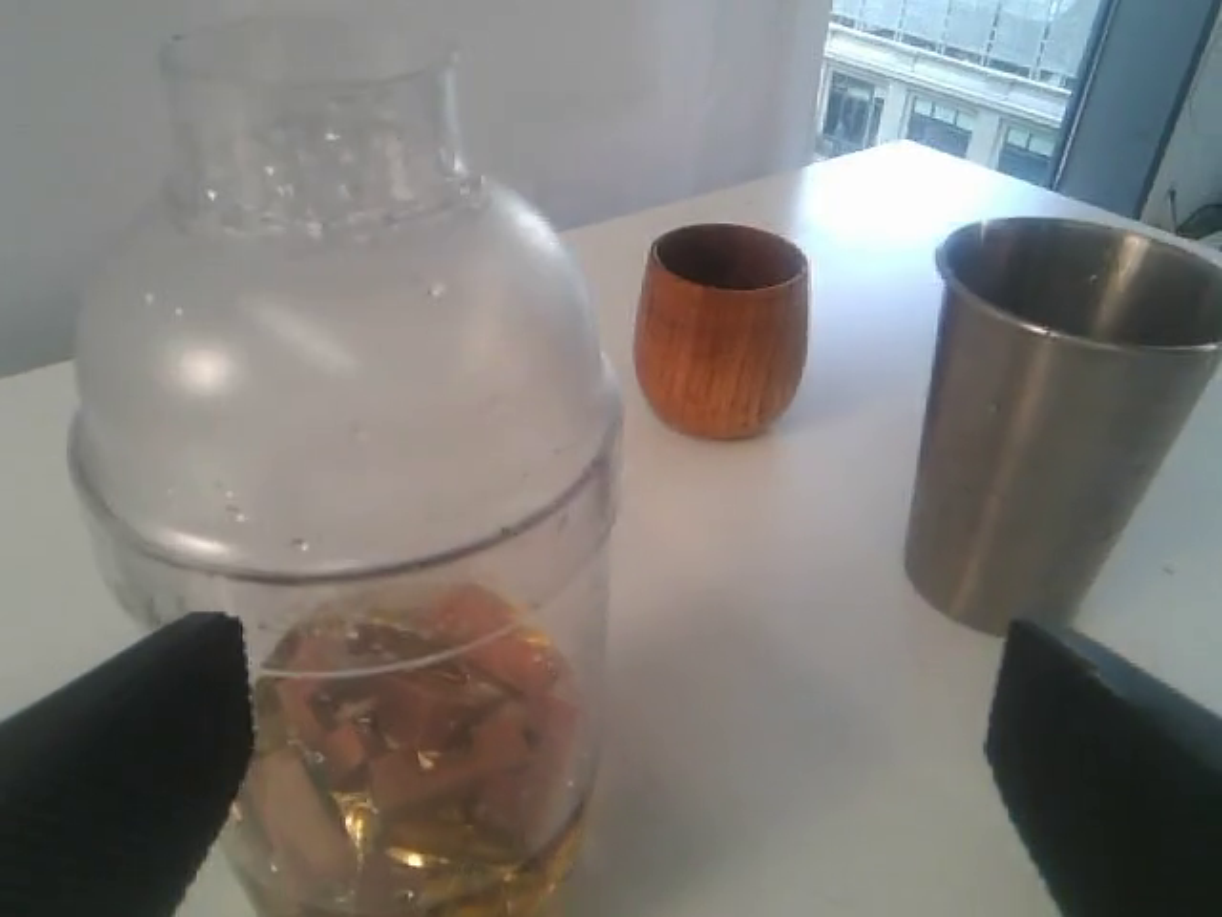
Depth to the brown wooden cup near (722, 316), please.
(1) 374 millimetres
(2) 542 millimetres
1

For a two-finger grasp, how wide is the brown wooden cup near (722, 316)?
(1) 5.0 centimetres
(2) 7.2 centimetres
2

